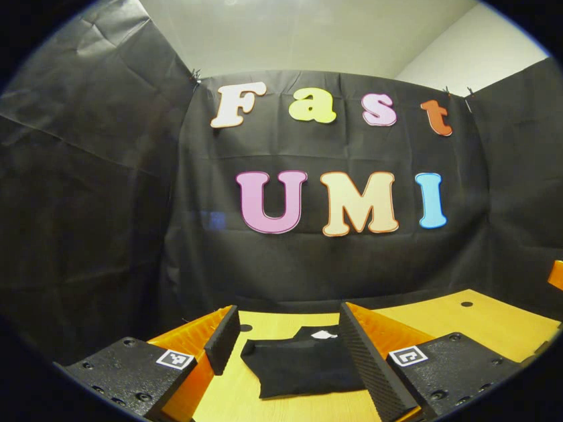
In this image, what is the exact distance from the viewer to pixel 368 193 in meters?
0.836

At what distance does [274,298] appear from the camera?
854mm

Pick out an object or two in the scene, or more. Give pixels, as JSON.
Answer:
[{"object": "wooden table", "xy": [462, 327]}, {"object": "black garment", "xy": [301, 366]}]

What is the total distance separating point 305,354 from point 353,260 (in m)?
0.508

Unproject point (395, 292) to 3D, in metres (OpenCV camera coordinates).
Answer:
(0.495, 0.412, 0.775)

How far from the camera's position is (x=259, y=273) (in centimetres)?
87.4

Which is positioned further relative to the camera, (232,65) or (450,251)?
(232,65)

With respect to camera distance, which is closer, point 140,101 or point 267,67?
point 140,101

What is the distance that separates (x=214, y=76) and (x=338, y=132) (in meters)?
0.871

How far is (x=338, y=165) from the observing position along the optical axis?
87.4 centimetres

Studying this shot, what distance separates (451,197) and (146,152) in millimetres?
1367

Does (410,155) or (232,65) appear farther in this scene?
(232,65)

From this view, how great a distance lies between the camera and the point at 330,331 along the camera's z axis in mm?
512

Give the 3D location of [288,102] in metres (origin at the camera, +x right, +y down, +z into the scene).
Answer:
(0.032, -0.615, 0.937)

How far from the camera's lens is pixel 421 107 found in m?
0.845

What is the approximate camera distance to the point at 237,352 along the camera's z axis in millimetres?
421

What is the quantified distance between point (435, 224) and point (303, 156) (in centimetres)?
70.0

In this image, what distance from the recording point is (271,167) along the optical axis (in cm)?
91.5
